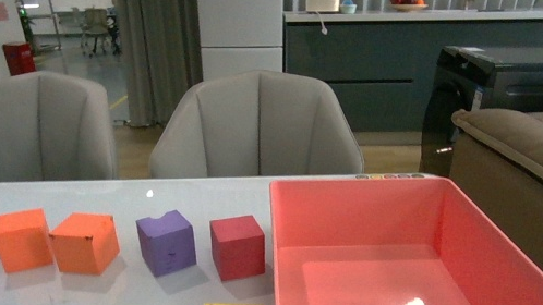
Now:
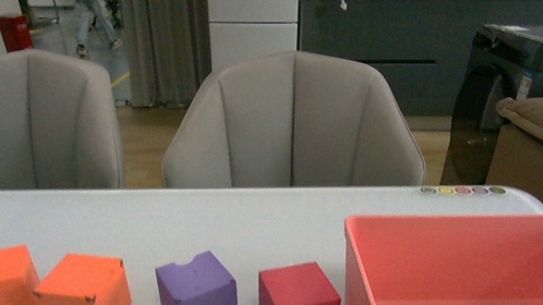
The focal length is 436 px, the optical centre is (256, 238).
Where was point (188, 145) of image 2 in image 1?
[169, 145]
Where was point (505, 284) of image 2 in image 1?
[394, 232]
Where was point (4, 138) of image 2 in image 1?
[18, 144]
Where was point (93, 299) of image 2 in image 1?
[91, 238]
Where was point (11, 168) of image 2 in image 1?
[23, 168]
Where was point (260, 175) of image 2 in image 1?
[231, 172]
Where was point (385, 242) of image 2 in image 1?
[302, 200]
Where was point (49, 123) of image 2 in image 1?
[56, 130]
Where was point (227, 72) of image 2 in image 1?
[203, 87]
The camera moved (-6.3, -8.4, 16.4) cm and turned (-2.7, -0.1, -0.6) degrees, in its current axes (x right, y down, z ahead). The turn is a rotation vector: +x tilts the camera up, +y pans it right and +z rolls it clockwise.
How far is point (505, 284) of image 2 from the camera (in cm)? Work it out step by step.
Match in image 1: (394, 232)
Lens distortion: small
Corrected for the turn = (394, 232) rotated by (2.7, 0.1, 0.6) degrees = (395, 213)
Disparity in x = 395 - 505 = -110 px
Pixels from centre = 395 - 256 = 139 px
Depth = (focal length * move right - pixels from centre * move ahead) / disparity = (436 * (-6.3) - 139 * 16.4) / (-110) = (-2746.8 - 2279.6) / (-110) = -5026.4 / (-110) = 45.7 cm
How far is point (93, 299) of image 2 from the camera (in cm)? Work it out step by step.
Match in image 1: (91, 238)
Lens distortion: small
Corrected for the turn = (91, 238) rotated by (2.7, 0.1, 0.6) degrees = (92, 216)
Disparity in y = 216 - 299 = -83 px
Pixels from centre = 216 - 238 = -22 px
Depth = (focal length * move down - pixels from centre * move ahead) / disparity = (436 * (-8.4) - (-22) * 16.4) / (-83) = (-3662.4 - (-360.8)) / (-83) = -3301.6 / (-83) = 39.8 cm
